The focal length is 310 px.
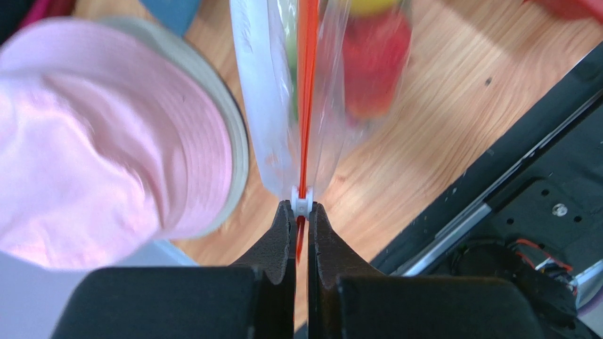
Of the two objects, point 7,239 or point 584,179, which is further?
point 584,179

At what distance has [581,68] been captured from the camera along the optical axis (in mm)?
265

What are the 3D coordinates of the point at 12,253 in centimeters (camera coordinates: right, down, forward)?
(-25.0, 6.9, 25.9)

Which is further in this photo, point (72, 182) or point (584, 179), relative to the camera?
point (584, 179)

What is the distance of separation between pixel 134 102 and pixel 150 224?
0.332 ft

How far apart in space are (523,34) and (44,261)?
462 mm

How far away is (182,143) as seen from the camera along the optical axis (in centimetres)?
28.4

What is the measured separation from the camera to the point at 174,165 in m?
0.274

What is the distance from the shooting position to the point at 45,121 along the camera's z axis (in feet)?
0.646

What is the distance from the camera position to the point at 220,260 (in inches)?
15.67

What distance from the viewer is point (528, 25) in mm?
259

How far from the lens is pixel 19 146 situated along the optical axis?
198 mm

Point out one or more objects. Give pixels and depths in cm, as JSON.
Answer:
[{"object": "white slider", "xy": [301, 201], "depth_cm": 13.1}]

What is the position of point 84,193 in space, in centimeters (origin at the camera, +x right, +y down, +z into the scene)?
(-18.0, 1.7, 24.6)

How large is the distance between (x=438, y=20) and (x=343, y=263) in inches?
10.79

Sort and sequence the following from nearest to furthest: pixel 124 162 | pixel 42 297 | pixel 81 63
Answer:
pixel 124 162 < pixel 81 63 < pixel 42 297

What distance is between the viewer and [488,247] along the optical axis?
28.3cm

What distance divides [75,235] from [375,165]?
28.6 centimetres
